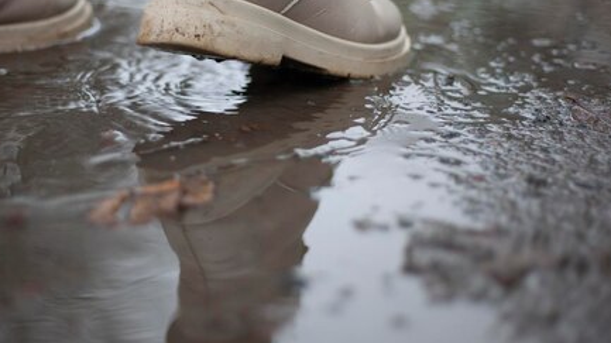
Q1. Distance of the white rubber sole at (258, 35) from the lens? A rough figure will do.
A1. approx. 123 cm

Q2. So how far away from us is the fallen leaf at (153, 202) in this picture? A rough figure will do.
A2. approx. 103 cm

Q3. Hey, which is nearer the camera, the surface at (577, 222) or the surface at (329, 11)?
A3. the surface at (577, 222)

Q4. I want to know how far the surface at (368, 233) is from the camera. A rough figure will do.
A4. approx. 98 cm

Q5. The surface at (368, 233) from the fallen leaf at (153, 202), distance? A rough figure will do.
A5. approx. 17 cm

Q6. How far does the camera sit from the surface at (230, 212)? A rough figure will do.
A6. approx. 102 cm

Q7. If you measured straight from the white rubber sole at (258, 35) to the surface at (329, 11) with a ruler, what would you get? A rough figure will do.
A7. approx. 10 cm

